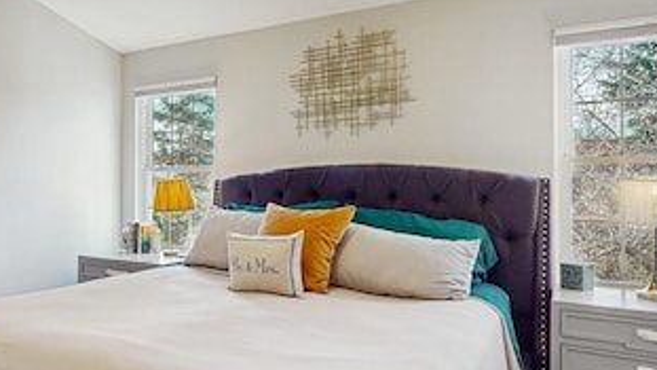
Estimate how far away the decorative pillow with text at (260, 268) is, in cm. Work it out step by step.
Opposite edges: (227, 264), (301, 264)
True size ≈ 31.0 cm
Size in pixels = 301 - 227 = 74 px
Focal length ≈ 550 px
Distance = focal length × true size / size in pixels = 550 × 31.0 / 74 = 230.4 cm
